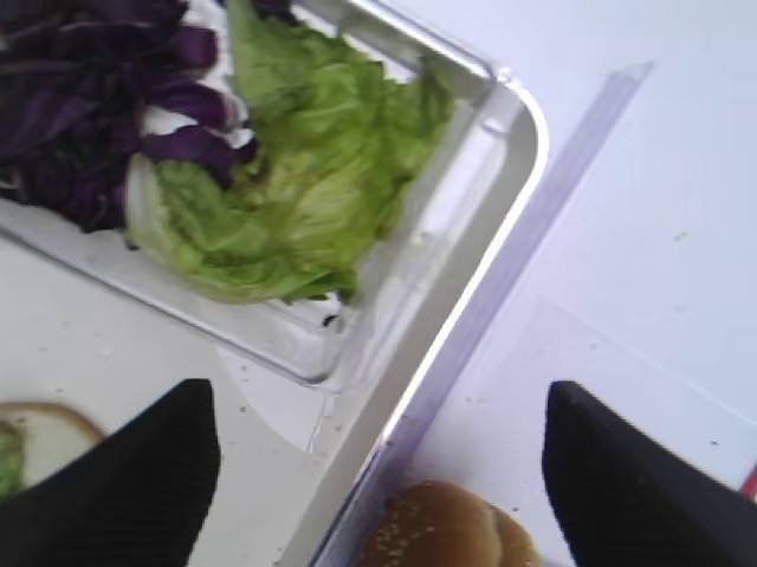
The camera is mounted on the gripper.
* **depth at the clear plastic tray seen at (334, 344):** 270 millimetres
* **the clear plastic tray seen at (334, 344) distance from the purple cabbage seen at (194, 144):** 108 millimetres
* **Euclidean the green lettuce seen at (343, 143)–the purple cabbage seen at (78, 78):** 103 millimetres
